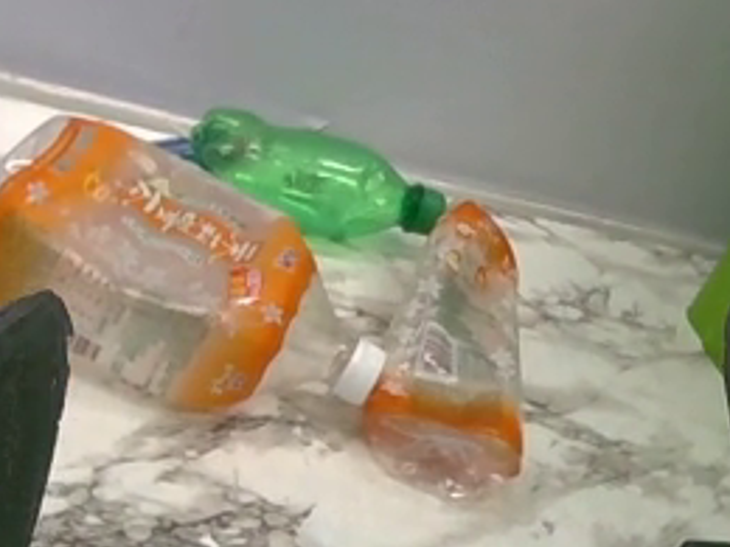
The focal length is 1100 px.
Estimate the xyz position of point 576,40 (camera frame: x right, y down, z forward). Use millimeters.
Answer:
(150, -165, 763)

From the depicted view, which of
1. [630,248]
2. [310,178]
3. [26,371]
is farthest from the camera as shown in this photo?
[630,248]

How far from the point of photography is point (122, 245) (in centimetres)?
50.0

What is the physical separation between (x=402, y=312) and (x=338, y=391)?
0.246ft

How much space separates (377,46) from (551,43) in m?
0.126

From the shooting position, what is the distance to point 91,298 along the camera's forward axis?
1.599ft

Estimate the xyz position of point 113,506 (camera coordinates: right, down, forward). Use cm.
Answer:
(-10.3, 9.5, 47.2)

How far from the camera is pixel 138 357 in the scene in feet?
1.633

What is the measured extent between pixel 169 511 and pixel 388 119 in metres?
0.371

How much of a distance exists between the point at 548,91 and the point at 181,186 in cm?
33.8

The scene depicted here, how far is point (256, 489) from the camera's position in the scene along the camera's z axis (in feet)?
1.673

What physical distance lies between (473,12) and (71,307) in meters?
0.364

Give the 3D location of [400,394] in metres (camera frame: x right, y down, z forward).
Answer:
(0.018, 0.059, 0.555)

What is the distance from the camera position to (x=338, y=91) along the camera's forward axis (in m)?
0.747

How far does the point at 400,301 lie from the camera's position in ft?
2.188

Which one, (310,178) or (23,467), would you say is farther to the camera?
(310,178)

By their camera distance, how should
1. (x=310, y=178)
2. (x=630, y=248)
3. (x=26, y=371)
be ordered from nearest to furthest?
(x=26, y=371)
(x=310, y=178)
(x=630, y=248)

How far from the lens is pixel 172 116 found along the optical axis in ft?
2.377

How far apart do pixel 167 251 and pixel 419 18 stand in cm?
29.5

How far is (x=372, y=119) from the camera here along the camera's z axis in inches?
30.19

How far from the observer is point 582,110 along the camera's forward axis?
2.639 ft

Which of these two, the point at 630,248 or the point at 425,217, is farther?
the point at 630,248

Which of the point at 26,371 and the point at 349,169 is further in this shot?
the point at 349,169
